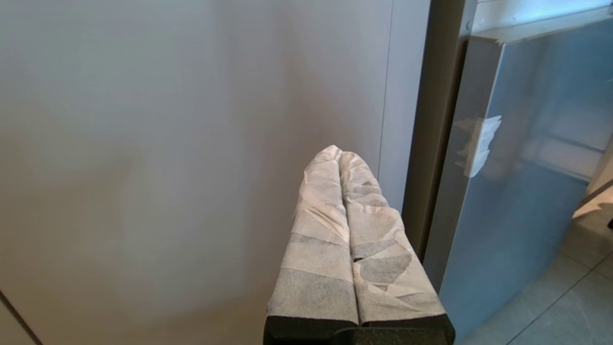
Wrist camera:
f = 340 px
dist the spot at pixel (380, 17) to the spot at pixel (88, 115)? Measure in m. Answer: Roughly 0.328 m in a straight line.
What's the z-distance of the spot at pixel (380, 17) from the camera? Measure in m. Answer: The depth is 0.410 m.
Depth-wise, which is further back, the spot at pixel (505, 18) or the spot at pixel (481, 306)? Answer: Probably the spot at pixel (481, 306).
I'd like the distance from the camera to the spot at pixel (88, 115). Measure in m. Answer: I'd estimate 0.288 m.
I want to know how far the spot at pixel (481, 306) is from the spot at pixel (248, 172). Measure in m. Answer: That's roughly 0.759 m.
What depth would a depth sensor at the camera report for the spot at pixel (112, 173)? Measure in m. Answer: That's 0.319 m.
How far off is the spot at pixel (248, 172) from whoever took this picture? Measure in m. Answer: Close to 0.403 m.
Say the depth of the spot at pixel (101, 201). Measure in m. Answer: Depth: 0.324 m.
